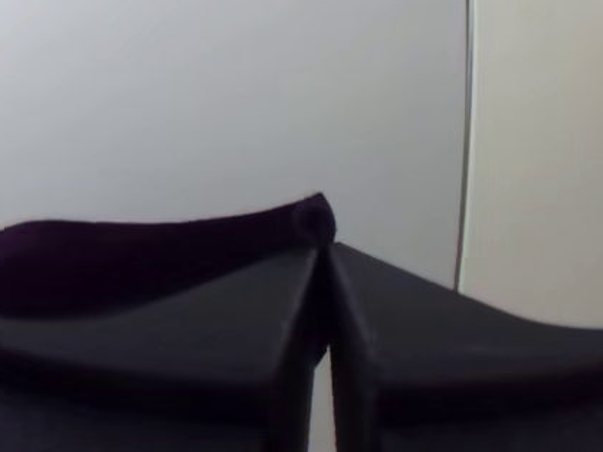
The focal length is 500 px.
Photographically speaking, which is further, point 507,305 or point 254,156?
point 507,305

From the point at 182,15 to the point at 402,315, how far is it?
0.712 metres

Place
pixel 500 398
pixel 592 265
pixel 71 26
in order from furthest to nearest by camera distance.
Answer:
pixel 592 265, pixel 71 26, pixel 500 398

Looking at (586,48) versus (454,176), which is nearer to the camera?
(454,176)

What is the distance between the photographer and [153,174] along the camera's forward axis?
664 mm

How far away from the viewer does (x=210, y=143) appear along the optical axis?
2.267 feet

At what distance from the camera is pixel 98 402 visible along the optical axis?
0.042 metres

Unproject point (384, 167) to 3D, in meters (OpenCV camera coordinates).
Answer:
(0.136, -0.094, 0.794)

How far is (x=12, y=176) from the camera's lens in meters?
0.591

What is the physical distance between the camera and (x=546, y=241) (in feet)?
3.064

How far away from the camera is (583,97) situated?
3.216ft

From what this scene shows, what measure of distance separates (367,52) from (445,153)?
0.224 metres

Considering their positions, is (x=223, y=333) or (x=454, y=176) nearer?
(x=223, y=333)

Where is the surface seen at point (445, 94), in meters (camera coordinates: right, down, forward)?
(0.258, -0.230, 0.835)

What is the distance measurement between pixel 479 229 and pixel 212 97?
1.734 feet

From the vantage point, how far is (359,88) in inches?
30.44

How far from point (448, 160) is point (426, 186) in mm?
67

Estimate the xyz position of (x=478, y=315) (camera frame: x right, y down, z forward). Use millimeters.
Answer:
(21, 12, 58)

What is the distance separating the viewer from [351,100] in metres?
0.769

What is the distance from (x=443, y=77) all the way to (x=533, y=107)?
241 mm

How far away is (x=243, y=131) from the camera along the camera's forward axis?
27.83 inches

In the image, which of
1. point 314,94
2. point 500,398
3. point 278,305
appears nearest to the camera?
point 500,398

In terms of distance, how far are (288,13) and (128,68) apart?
0.267 metres
